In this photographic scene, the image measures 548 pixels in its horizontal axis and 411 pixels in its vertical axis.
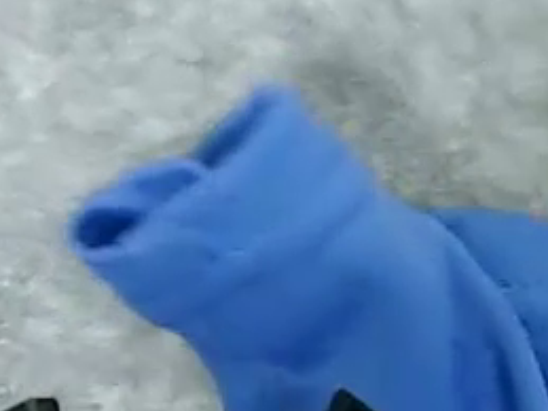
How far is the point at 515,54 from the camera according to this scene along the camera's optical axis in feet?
0.500

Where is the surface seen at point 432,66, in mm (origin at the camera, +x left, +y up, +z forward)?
(-23, 20, 151)

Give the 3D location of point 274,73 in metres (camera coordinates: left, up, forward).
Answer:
(0.000, 0.020, 0.147)

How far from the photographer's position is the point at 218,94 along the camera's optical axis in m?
0.147

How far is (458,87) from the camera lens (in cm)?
15.3

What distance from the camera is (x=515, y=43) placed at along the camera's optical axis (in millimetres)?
152

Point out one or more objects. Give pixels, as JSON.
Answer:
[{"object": "sleeve", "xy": [183, 208]}]

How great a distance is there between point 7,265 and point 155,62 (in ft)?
0.136

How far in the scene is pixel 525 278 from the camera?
15.5 centimetres

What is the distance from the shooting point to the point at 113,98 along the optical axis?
0.145m

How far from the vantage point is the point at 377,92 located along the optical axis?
0.497 feet

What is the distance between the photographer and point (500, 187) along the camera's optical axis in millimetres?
161
